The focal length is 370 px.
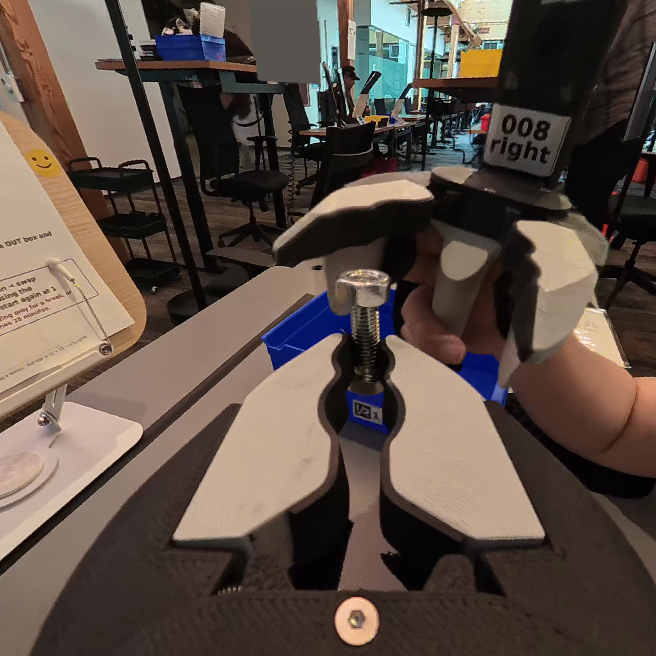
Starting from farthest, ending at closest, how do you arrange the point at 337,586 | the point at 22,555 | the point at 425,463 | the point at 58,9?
the point at 58,9 > the point at 22,555 > the point at 337,586 > the point at 425,463

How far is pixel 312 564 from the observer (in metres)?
0.318

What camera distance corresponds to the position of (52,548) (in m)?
0.358

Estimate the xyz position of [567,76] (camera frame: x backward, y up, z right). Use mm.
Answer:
(-165, 111, 109)

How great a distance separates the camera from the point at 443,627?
0.044 metres

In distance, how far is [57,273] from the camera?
39.2cm

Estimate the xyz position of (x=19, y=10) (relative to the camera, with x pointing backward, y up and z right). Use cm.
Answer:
(-236.0, 166.7, -161.0)

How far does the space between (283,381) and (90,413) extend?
52.0 cm

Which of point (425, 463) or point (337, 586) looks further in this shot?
point (337, 586)

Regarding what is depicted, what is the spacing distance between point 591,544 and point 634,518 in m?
0.409

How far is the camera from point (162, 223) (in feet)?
8.274

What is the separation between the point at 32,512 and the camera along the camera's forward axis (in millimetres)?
391

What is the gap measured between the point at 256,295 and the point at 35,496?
508 millimetres

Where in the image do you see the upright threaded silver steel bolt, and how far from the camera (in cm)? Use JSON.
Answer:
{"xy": [364, 333], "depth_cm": 12.4}

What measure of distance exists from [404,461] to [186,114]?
3.022m

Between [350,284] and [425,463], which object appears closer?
[425,463]

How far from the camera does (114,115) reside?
16.319 ft

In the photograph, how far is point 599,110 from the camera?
1756 mm
